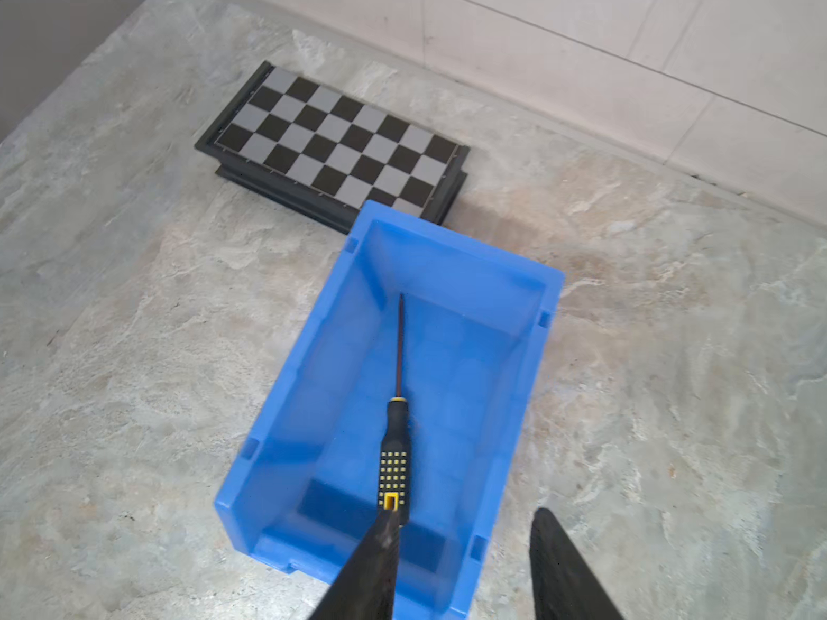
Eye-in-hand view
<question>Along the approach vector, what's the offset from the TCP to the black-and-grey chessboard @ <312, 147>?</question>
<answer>Something like 34.9 cm.</answer>
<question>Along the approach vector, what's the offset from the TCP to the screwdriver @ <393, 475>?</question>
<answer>Something like 14.2 cm.</answer>
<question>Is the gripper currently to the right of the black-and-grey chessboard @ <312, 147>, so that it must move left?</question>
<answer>Yes</answer>
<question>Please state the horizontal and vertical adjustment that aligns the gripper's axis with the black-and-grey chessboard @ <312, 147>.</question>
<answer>Go 16.7 cm to the left and 6.5 cm up.</answer>
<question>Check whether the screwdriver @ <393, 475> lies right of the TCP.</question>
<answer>No</answer>
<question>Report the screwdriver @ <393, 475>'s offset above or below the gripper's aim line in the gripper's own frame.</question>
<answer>The TCP, moving up or down in the gripper frame to center on the screwdriver @ <393, 475>, needs to go 15.4 cm down.</answer>
